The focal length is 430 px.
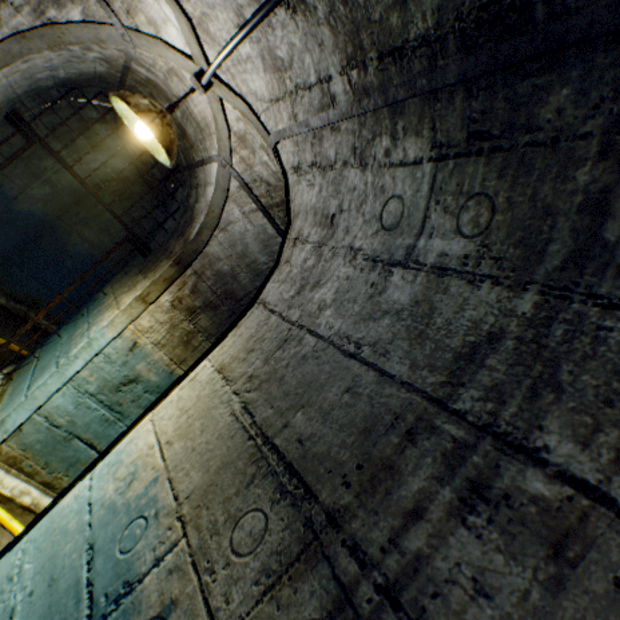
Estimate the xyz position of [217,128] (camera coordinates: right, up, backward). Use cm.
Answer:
(-64, 124, -295)

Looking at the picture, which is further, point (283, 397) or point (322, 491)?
point (283, 397)

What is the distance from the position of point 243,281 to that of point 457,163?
2.74 metres

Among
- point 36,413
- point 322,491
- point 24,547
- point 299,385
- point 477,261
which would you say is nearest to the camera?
point 322,491

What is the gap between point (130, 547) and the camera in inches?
48.7

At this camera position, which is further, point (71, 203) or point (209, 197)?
point (71, 203)

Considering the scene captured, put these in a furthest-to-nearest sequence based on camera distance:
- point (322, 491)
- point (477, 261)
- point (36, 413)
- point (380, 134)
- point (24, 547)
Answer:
point (36, 413), point (24, 547), point (380, 134), point (477, 261), point (322, 491)

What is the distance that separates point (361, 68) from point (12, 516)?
365 centimetres

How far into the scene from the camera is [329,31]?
1.53m

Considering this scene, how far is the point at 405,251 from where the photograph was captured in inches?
51.1

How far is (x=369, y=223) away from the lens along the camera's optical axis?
4.95 ft

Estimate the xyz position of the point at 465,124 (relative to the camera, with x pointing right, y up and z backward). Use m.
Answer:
(0.41, 0.49, -1.15)

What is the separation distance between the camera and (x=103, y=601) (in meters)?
1.14

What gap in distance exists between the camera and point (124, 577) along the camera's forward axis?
116 centimetres

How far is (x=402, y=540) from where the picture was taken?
0.79 m

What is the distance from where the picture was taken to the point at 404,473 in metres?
0.88

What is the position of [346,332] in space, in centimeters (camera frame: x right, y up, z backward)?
(11, -7, -133)

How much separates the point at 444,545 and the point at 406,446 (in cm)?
22

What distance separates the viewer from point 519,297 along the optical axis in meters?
0.94

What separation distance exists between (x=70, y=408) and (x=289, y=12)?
125 inches

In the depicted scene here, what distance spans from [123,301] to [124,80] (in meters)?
1.80

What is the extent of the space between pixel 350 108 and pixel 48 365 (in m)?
3.42

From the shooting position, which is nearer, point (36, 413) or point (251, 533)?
point (251, 533)
